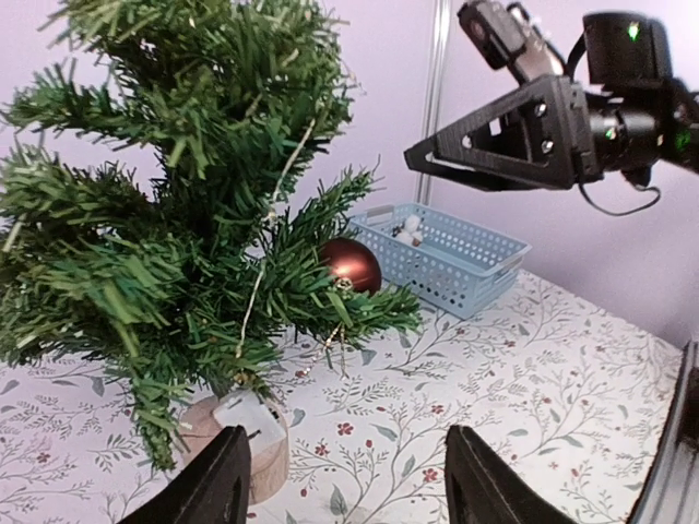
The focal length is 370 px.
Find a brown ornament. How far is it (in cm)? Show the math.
Position in the image: (351, 261)
Edge pixels: (326, 243), (380, 283)
Apparent size = √((380 - 326)² + (283 - 243)²) = 67 px
Actual size ≈ 3.7 cm
Depth = focal length × actual size / apparent size = 370 × 3.7 / 67 = 20.4 cm
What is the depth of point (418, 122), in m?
0.883
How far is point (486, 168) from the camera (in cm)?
18.8
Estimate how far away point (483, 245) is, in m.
0.695
